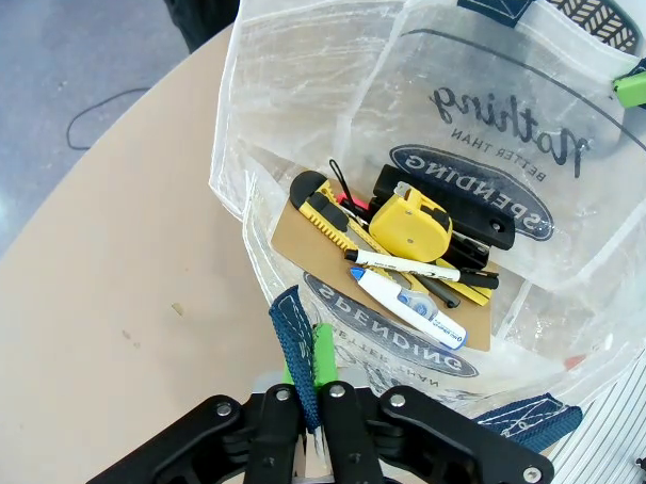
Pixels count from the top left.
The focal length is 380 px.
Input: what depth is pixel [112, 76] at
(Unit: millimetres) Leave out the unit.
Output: 1359
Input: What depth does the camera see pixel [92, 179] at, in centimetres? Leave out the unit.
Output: 34.9
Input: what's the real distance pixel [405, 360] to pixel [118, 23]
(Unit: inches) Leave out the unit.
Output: 75.1
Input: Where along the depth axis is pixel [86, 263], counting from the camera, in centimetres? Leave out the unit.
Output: 33.6
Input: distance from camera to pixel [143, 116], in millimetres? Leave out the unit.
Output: 363
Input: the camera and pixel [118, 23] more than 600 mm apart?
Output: yes
